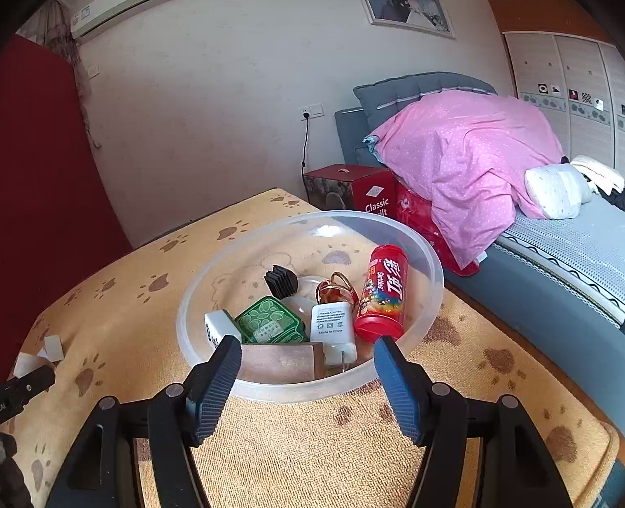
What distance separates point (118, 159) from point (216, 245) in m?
1.409

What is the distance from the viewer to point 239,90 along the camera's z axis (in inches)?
50.36

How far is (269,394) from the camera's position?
117 mm

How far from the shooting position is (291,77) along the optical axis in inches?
53.03

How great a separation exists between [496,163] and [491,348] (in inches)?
36.31

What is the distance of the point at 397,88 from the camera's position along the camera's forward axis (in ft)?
4.495

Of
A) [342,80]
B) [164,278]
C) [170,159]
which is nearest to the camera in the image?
[164,278]

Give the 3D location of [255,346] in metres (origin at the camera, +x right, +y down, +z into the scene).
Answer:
(-0.036, 0.058, 0.149)

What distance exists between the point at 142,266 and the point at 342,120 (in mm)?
1540

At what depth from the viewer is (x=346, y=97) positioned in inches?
59.90

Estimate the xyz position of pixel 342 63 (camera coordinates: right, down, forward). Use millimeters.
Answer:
(210, -1344, 1402)

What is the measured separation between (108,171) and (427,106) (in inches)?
76.70

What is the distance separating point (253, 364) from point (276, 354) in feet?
0.057

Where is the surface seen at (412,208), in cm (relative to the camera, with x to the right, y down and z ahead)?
(51.9, -24.5, 124.1)

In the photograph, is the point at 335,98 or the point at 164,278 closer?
the point at 164,278

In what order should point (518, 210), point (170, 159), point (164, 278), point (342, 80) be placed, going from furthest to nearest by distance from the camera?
point (342, 80) → point (170, 159) → point (518, 210) → point (164, 278)

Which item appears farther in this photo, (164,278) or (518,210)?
(518,210)

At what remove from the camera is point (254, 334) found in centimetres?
17.6

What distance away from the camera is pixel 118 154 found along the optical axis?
44.32 inches

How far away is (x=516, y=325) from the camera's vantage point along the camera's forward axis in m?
0.778

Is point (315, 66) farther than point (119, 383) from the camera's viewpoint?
Yes

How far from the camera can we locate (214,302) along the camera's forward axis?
0.247 meters

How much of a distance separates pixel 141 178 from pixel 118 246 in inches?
17.23
